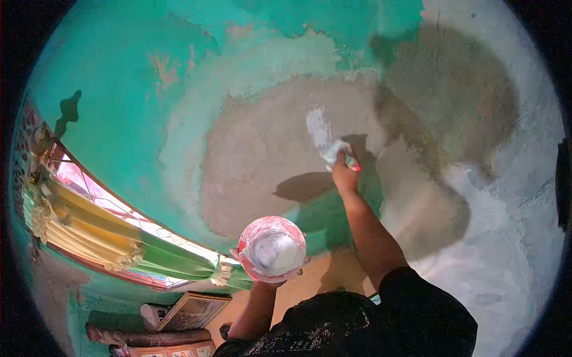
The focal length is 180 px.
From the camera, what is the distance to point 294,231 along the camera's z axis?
39.2cm

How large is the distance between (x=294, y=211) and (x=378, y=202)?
0.385 metres

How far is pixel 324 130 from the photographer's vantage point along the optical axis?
0.486 meters

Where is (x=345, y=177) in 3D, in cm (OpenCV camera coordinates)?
(12.9, -1.8, 41.2)

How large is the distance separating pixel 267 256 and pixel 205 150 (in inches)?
10.85

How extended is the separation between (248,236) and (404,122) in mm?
499

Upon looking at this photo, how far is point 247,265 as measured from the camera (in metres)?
0.371

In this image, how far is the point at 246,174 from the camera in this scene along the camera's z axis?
48.8cm

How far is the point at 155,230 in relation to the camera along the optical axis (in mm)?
554

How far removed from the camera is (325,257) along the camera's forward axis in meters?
1.675

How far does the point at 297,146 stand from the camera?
49.5cm

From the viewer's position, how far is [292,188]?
0.646 metres

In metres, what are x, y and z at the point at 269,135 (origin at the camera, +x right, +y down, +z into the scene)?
(-0.049, -0.119, 0.422)

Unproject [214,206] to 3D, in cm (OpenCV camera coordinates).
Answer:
(-23.0, 6.3, 52.6)

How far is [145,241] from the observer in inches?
18.23
